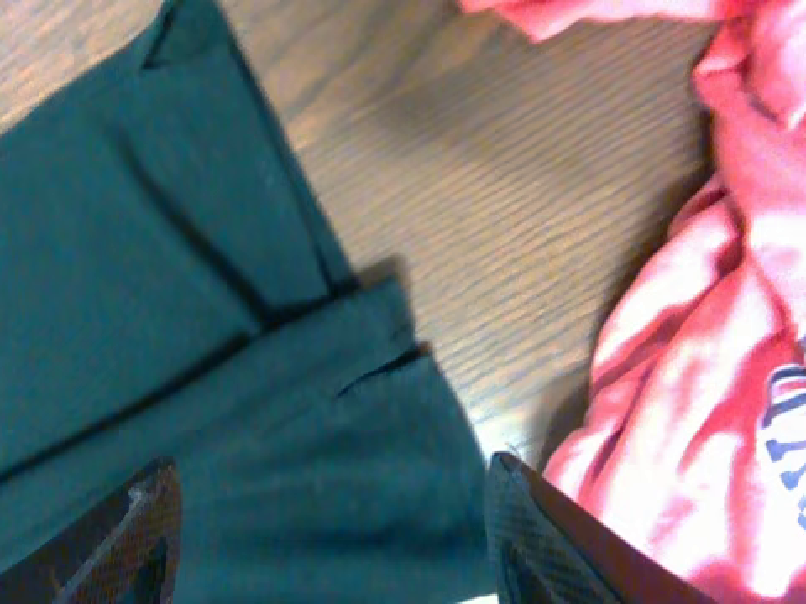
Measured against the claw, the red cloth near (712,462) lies right.
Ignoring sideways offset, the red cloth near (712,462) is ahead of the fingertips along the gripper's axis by 10cm.
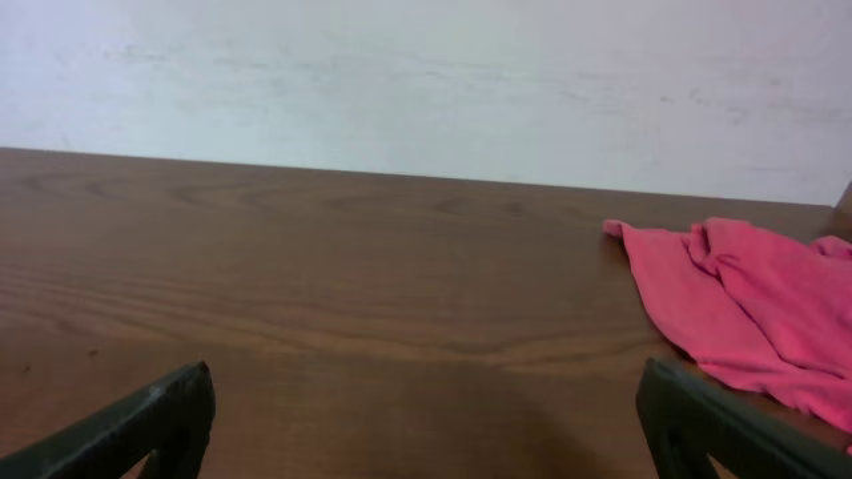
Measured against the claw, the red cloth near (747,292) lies right.
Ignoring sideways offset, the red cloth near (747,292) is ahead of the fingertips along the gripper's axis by 28cm.
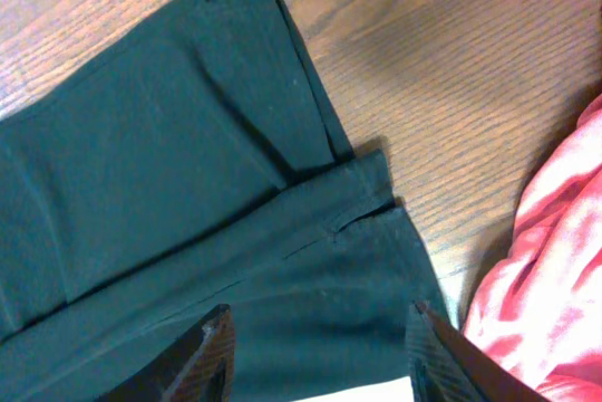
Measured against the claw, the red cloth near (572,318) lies right.
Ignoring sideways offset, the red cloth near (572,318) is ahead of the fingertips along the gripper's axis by 9cm.
